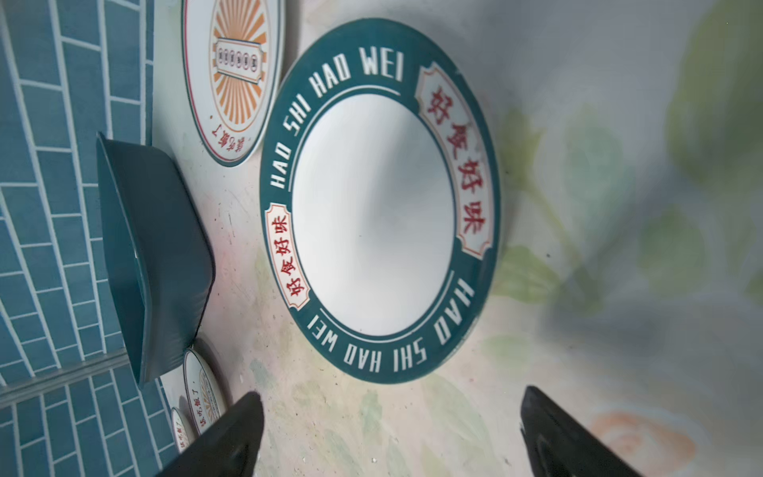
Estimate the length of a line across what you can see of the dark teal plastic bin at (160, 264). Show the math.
Real span ≈ 34.0 cm
Edges: (141, 145), (175, 367)
Span in pixels = √((175 − 141)² + (367 − 145)²) = 225 px
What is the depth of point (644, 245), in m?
0.089
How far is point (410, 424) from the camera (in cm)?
16.8
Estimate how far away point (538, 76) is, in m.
0.101
